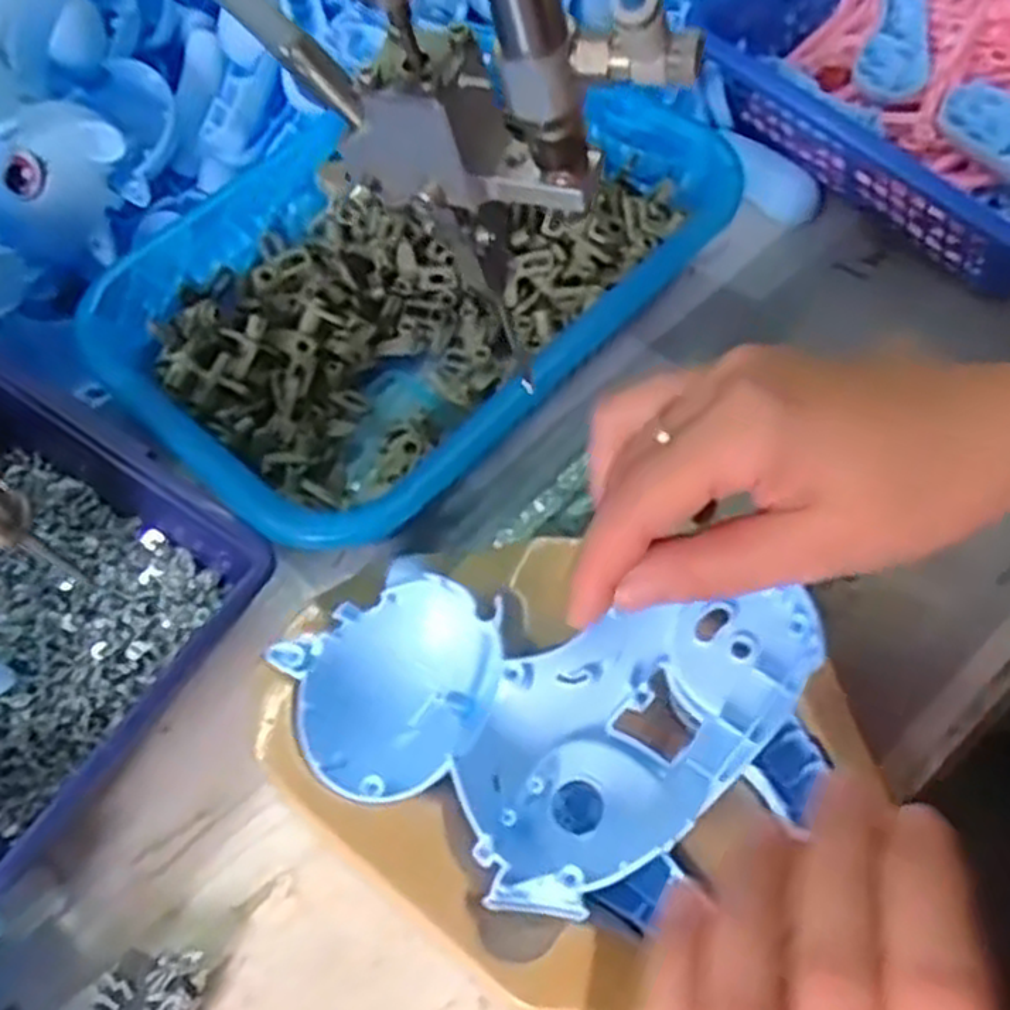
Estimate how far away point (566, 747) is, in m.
0.277
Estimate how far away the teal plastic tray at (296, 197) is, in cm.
43.2
